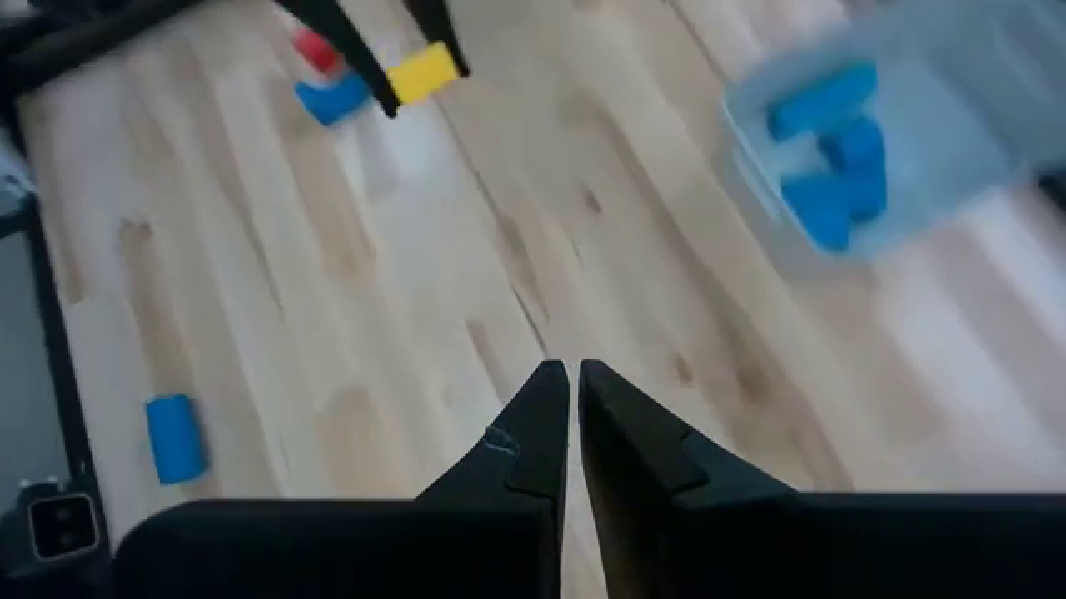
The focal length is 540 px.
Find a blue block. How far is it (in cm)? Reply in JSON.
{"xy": [823, 102], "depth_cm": 38.2}
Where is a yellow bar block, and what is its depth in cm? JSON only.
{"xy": [427, 72], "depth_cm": 24.4}
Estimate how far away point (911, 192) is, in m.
0.383
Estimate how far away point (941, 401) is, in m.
0.352
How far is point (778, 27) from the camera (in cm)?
43.2
